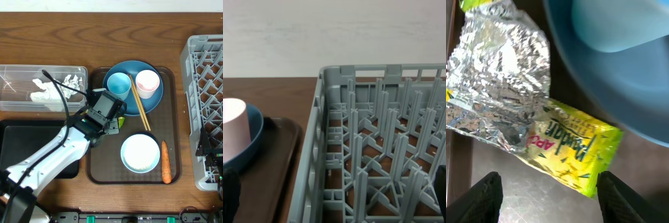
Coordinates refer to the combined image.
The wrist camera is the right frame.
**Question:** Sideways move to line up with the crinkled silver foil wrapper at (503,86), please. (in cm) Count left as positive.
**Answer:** 2.5

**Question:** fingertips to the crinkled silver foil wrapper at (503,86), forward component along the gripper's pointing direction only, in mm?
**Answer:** 39

